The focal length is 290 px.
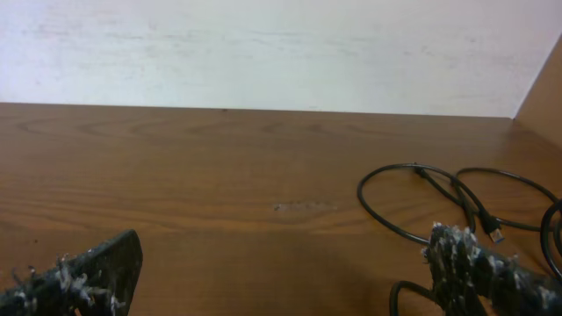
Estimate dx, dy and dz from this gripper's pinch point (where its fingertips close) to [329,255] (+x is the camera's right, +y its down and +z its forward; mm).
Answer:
(54, 69, 203)

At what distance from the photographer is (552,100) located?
55.8cm

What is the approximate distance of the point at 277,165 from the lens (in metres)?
0.436

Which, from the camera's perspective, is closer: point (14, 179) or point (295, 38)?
point (14, 179)

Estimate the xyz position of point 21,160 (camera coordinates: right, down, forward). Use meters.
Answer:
(-0.379, 0.005, 0.416)

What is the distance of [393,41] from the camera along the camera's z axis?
0.550 meters

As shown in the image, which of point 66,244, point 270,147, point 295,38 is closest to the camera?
point 66,244

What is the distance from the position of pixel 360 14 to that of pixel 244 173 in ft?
1.203

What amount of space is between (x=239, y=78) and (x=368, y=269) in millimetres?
434

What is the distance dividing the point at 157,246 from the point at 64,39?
1.572 feet

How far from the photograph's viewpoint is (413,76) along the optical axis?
1.926 feet

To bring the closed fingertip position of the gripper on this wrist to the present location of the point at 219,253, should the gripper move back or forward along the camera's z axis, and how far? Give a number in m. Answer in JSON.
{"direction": "forward", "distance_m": 0.198}

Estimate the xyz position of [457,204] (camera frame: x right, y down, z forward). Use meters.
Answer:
(0.238, 0.063, 0.377)

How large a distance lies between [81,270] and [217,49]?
21.19 inches

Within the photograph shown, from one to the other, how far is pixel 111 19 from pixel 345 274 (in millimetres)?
572

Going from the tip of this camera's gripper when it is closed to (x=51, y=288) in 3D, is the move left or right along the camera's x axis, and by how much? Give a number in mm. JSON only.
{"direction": "left", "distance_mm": 48}

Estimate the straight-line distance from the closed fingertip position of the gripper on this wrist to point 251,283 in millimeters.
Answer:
193

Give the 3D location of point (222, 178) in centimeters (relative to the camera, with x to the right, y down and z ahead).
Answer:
(-7.9, 3.1, 40.2)

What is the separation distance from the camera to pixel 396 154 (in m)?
0.479

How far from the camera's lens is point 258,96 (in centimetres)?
59.7

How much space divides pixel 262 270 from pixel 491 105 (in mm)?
638

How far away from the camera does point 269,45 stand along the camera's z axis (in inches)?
21.51

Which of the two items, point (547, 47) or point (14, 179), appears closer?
point (14, 179)

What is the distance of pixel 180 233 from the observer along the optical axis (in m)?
0.314

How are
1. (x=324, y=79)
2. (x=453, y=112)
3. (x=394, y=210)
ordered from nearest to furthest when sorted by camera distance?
1. (x=394, y=210)
2. (x=324, y=79)
3. (x=453, y=112)

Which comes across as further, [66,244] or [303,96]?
[303,96]

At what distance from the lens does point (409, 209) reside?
0.364 metres
